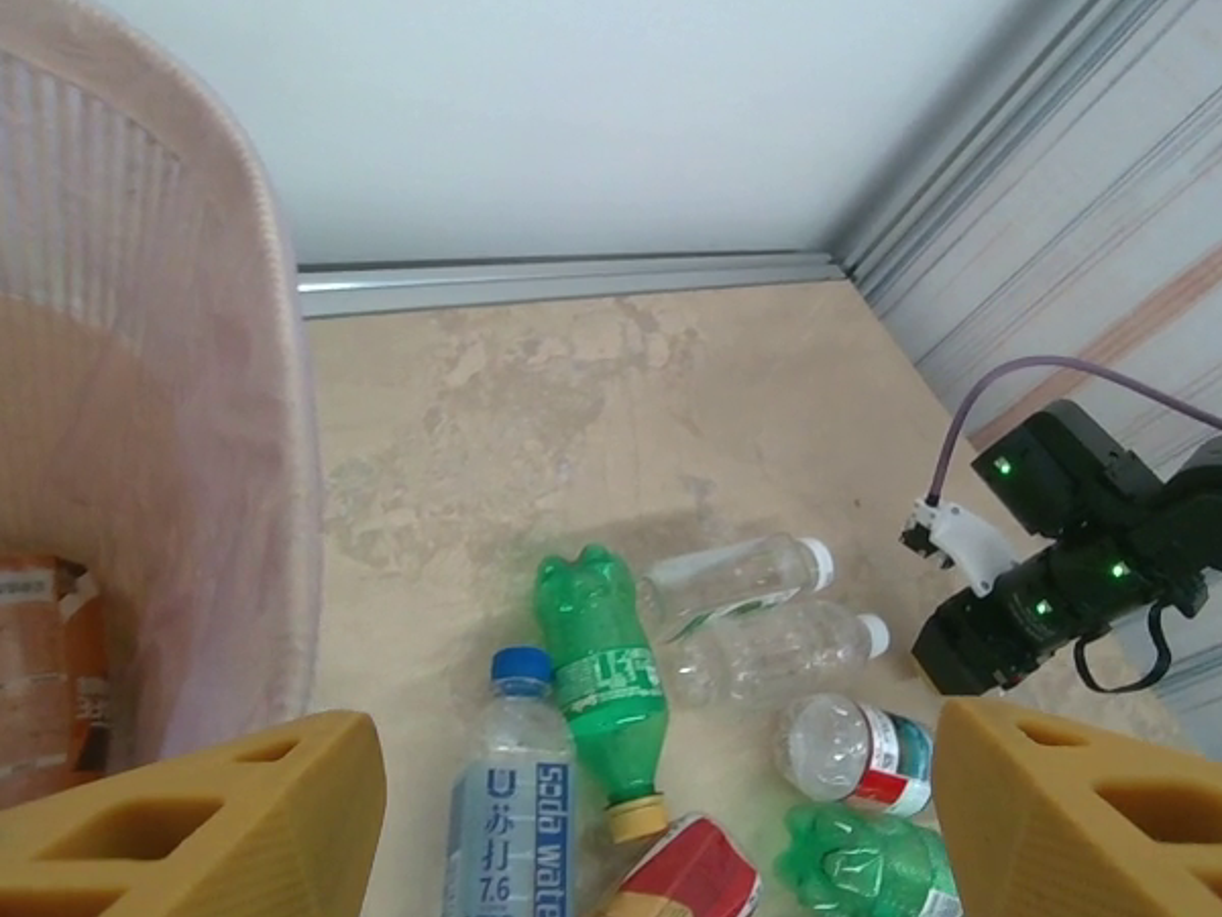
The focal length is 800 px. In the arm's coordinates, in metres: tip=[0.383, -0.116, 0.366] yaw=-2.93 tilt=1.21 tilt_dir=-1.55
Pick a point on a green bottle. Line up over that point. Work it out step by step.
Green bottle: at (607, 681)
Where the gripper would land: below the image
Error right in the image ~ 0.118 m
Error up in the image ~ 0.145 m
Image right, in the arm's axes = (cos(yaw), sin(yaw)) = (cos(-2.93), sin(-2.93)) = (-0.978, -0.210)
Image up, in the arm's axes = (-sin(yaw), cos(yaw)) = (0.210, -0.978)
Move = error right * image right + error up * image up = 0.118 * (-0.978, -0.210) + 0.145 * (0.210, -0.978) = (-0.085, -0.167) m
Target = tip + move = (0.383, -0.116) + (-0.085, -0.167) = (0.298, -0.283) m
Length of the move = sqrt((-0.085)**2 + (-0.167)**2) = 0.187 m
Lined up to begin with (within 0.02 m)? 0.187 >= 0.02, so no
